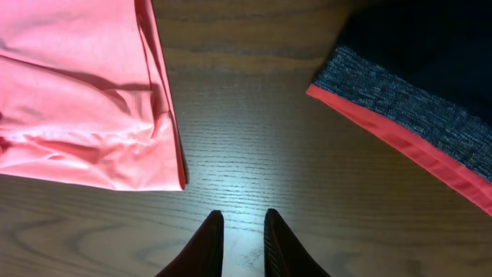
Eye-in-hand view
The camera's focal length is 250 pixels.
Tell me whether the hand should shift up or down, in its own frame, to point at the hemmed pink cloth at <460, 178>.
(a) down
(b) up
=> a
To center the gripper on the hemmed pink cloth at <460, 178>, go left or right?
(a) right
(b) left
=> a
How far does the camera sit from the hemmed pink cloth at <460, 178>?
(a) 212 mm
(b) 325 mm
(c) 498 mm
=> a
